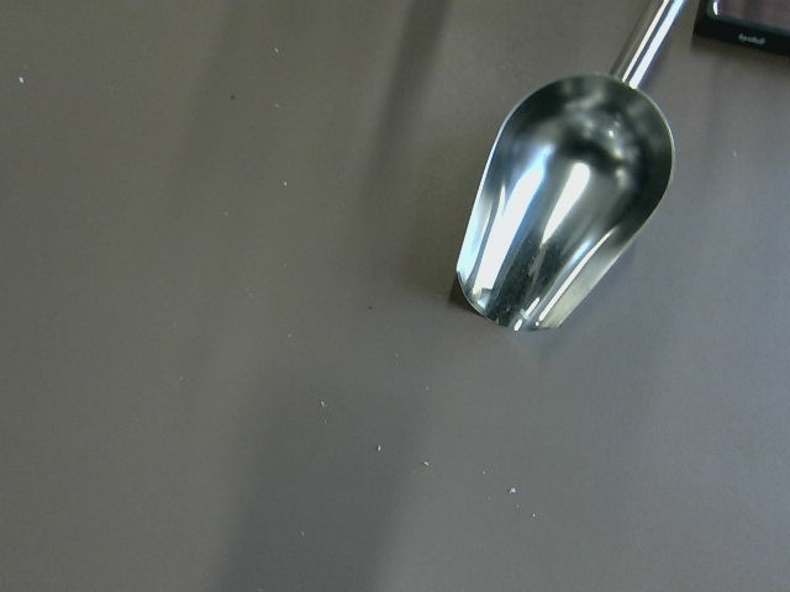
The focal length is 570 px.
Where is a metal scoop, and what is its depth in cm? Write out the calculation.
Pixel: (577, 173)
Opposite edges: (477, 309), (659, 51)
Size in the image = sqrt((659 - 477)^2 + (309 - 51)^2) = 316 px
Physical size: about 17.7 cm
Depth = focal length * physical size / size in the image = 570 * 17.7 / 316 = 31.9 cm
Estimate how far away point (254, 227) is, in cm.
36.4
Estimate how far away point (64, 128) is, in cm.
38.2
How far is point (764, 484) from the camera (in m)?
0.323
